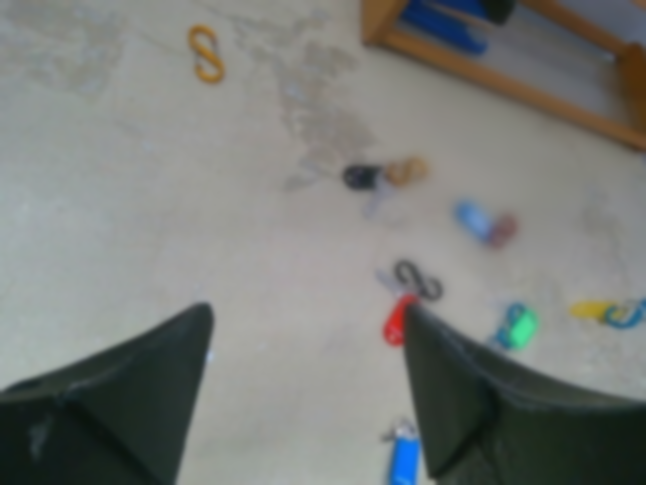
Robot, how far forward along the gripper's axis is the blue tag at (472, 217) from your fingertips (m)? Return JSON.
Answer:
{"answer_m": 0.209}
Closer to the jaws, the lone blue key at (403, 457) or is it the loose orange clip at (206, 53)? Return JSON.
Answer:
{"answer": "lone blue key"}
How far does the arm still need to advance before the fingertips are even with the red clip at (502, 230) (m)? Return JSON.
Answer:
{"answer_m": 0.206}
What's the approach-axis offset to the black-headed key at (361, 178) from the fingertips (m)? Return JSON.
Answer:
{"answer_m": 0.203}
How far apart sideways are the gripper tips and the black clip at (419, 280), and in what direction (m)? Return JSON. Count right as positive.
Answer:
{"right_m": 0.090}
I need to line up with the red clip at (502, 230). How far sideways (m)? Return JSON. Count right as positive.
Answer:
{"right_m": 0.193}
